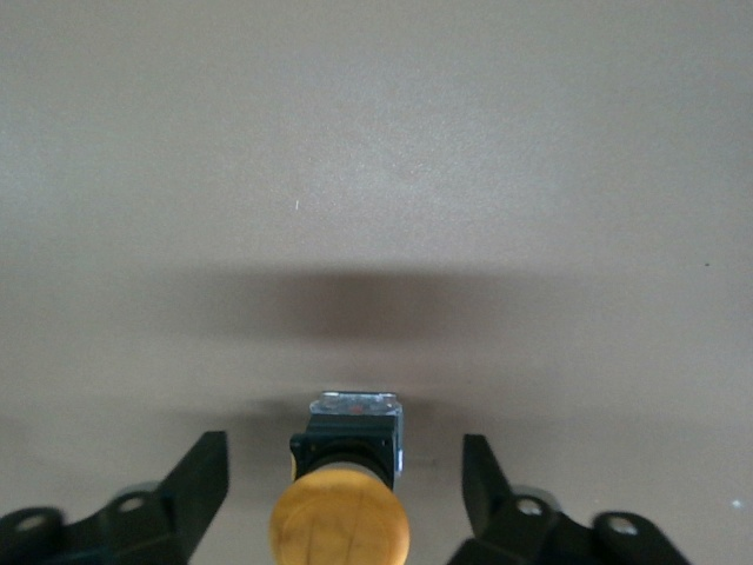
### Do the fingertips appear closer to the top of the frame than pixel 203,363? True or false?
false

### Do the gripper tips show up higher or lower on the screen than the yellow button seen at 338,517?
higher

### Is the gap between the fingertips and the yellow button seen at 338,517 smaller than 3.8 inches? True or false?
true

